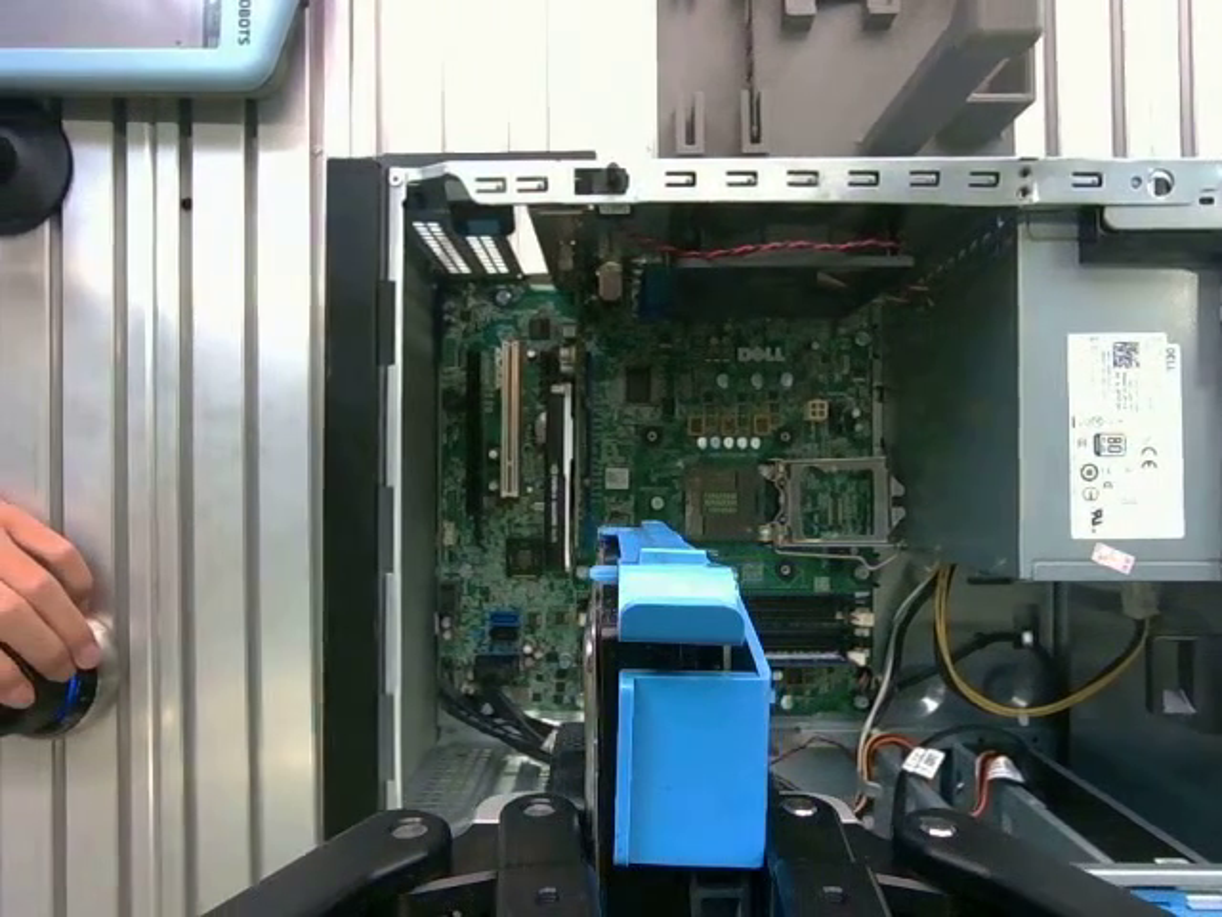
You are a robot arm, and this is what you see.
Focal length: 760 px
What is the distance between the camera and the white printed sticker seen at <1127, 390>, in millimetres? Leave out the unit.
284
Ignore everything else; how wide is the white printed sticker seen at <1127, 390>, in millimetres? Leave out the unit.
42
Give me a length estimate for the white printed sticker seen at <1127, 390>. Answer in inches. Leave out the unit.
3.0
